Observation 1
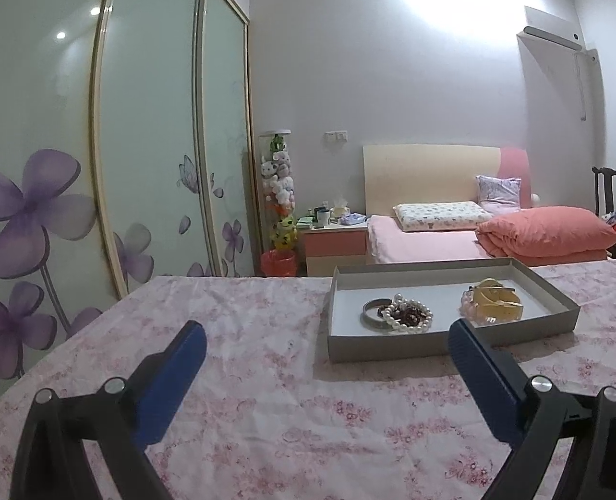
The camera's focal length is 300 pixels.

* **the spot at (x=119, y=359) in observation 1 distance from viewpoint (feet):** 1
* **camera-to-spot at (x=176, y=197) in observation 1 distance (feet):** 4
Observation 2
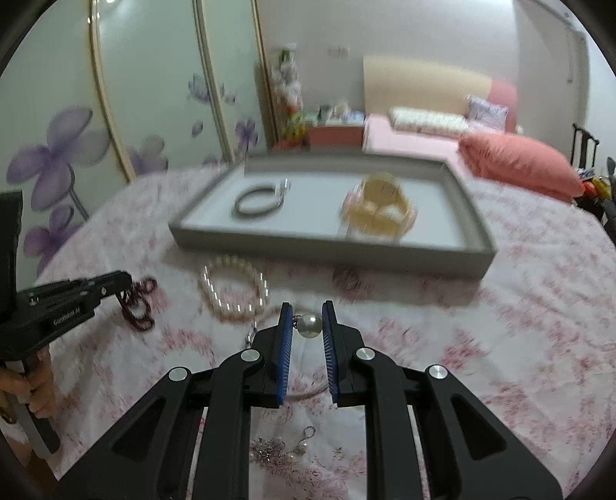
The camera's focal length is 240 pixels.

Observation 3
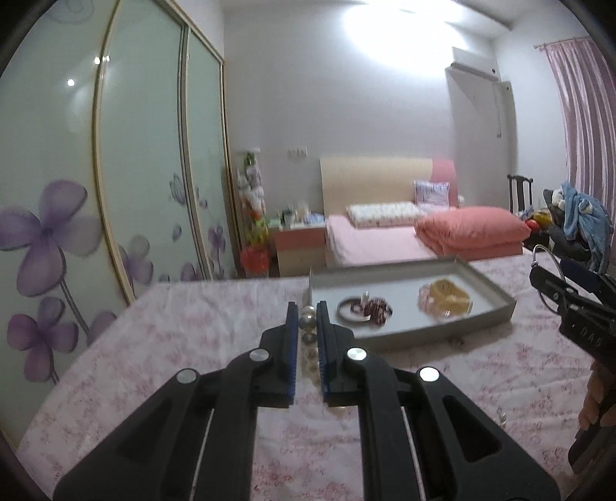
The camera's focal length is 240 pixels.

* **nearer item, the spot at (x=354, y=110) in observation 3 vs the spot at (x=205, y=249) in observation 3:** spot at (x=205, y=249) in observation 3
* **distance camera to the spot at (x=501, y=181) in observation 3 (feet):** 7
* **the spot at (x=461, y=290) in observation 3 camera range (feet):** 1
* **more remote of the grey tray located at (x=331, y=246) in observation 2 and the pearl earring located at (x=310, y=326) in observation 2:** grey tray
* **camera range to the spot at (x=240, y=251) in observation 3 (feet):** 7
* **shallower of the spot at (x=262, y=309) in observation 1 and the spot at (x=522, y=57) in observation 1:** spot at (x=262, y=309) in observation 1
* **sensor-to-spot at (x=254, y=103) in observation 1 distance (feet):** 7
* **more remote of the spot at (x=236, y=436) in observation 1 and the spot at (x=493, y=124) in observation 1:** spot at (x=493, y=124) in observation 1
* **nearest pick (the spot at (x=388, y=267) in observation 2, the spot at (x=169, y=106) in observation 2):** spot at (x=388, y=267) in observation 2
